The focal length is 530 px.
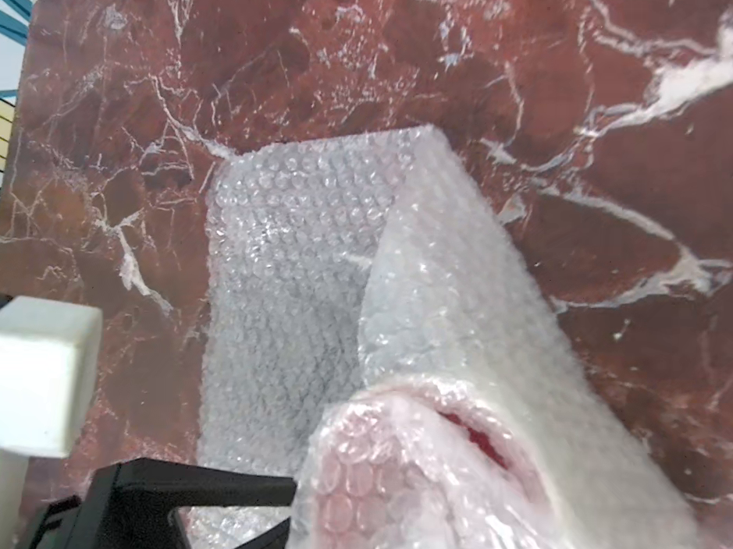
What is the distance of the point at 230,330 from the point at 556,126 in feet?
0.689

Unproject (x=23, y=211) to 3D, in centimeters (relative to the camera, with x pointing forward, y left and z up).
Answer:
(49.2, 29.8, 4.9)

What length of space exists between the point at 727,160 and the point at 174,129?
324 mm

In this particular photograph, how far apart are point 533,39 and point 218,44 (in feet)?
0.693

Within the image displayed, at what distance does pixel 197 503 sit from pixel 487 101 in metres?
0.196

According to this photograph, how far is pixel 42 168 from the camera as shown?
47.6 cm

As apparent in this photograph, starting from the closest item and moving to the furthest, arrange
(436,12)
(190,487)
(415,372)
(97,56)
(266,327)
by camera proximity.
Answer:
(415,372)
(190,487)
(436,12)
(266,327)
(97,56)

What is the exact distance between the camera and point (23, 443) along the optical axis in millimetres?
125

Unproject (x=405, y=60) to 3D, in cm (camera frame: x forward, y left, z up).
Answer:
(26.6, -2.0, 9.8)

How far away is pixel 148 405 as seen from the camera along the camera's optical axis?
0.364 meters

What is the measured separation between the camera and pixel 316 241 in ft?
0.945

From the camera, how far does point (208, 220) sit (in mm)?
331

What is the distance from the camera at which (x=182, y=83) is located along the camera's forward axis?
1.221 ft

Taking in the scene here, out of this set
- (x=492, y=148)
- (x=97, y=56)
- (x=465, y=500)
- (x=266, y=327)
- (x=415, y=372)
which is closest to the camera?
(x=465, y=500)

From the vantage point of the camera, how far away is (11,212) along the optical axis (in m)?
0.505

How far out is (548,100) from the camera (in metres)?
0.221

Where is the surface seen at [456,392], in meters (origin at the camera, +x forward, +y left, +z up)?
(0.138, -0.024, -0.030)

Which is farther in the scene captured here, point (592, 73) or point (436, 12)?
point (436, 12)

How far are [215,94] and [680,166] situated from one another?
0.274m

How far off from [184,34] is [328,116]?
0.481 ft

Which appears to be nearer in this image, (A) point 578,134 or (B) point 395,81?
(A) point 578,134

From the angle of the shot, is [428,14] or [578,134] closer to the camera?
[578,134]

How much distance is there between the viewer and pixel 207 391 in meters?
0.329
